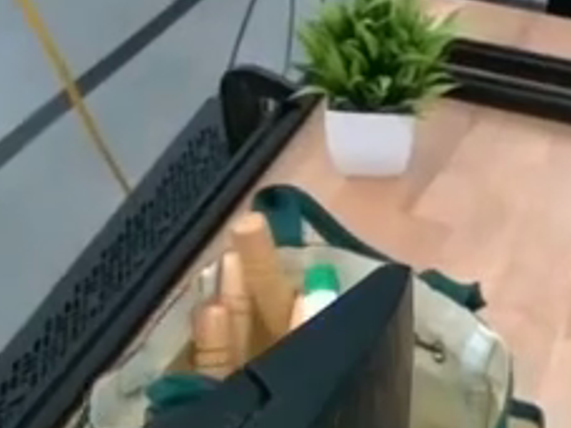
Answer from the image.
Prompt: What's the as-the-crow-flies distance from the surface at x=524, y=164 to the surface at x=76, y=167?
Response: 156.8 centimetres

Prompt: Between the surface at x=398, y=414 and the surface at x=542, y=401, what's closest to the camera?
Response: the surface at x=398, y=414

Prompt: Estimate the camera's range to the surface at x=69, y=117.
Response: 221.6 centimetres

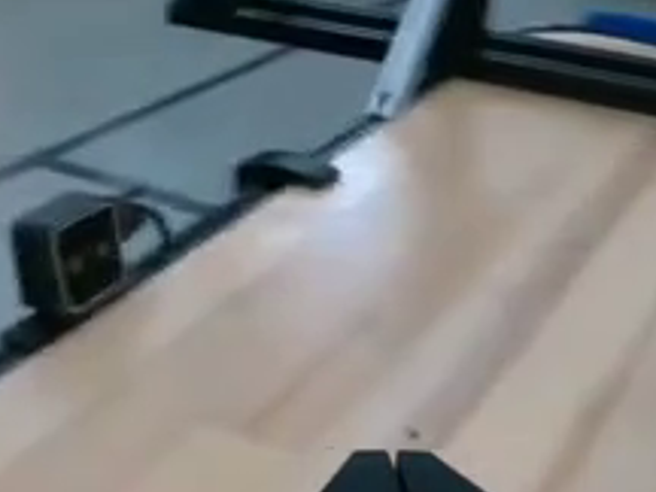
Prompt: What's the as-the-crow-flies distance from the surface at x=31, y=259 to the surface at x=411, y=423?
Response: 18.5 centimetres

Prompt: Between the surface at x=223, y=19 and the surface at x=34, y=95, what's closest to the camera?
Response: the surface at x=223, y=19

Prompt: Estimate the camera's range to the surface at x=31, y=259.
Response: 43.9 centimetres

